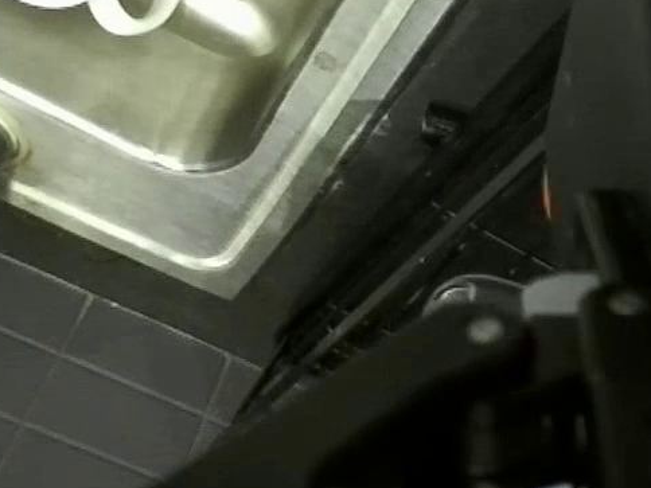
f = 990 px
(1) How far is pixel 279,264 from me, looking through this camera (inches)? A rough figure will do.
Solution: Roughly 23in.
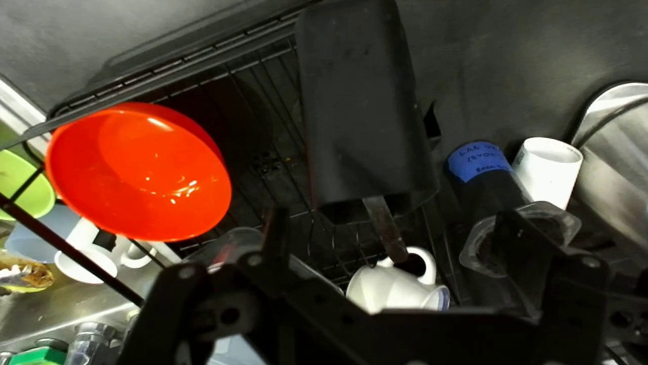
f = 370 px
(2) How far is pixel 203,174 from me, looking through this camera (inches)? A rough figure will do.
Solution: Roughly 13in.
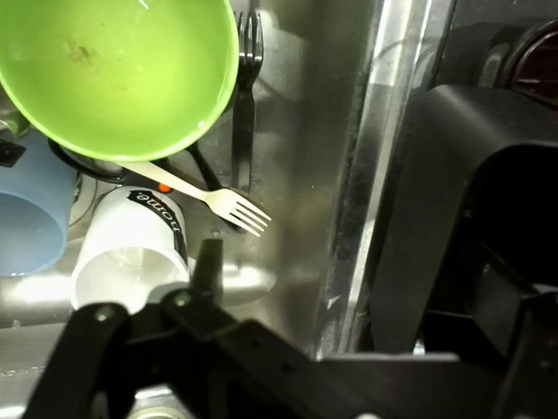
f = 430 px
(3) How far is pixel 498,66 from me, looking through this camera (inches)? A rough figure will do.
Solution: Roughly 9in.
